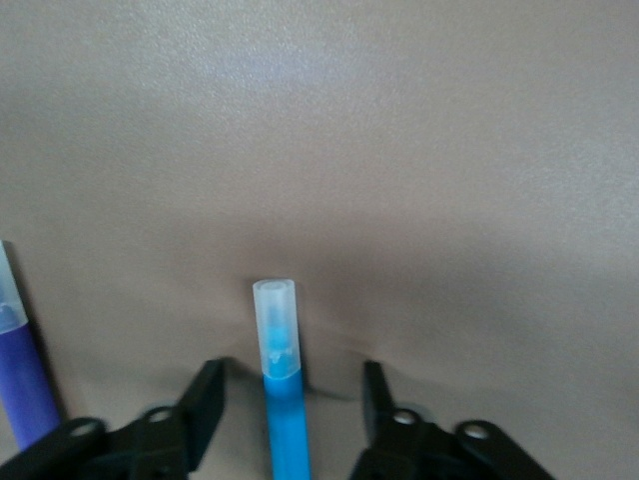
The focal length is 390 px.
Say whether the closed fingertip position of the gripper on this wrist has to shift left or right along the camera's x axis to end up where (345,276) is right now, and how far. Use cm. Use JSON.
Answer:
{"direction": "right", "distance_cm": 2.0}

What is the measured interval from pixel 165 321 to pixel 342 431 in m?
0.087

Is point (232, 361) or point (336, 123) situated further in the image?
point (232, 361)

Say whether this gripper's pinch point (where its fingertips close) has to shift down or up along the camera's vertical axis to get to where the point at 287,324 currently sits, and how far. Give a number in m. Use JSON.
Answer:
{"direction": "up", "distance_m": 0.028}

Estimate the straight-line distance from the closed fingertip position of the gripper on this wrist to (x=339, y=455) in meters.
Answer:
0.037

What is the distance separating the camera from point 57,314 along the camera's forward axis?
0.157m

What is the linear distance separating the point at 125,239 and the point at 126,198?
16mm

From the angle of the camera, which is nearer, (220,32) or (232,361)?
(220,32)

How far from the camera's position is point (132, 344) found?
0.158 m

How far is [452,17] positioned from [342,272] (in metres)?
0.096

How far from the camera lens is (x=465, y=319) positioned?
150 mm

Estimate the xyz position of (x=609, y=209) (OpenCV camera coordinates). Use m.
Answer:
(0.104, -0.012, 0.139)

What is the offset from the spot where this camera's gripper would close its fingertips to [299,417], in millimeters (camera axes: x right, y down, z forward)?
(2, 10, -10)

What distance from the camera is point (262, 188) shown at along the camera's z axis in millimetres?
143

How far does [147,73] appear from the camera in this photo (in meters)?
0.136

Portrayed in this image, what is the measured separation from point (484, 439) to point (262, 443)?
0.329 feet

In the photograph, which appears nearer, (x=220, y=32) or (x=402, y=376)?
(x=220, y=32)

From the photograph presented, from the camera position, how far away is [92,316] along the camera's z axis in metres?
0.156

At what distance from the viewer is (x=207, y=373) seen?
14.3 centimetres

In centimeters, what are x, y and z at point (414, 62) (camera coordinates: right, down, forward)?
(3.2, -6.1, 13.2)

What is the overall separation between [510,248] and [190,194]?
121mm

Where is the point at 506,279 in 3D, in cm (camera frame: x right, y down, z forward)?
(7.0, 1.4, 14.6)

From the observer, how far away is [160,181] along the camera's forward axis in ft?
0.472

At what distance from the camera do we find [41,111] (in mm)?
140

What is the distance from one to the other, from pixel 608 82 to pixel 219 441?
203 millimetres
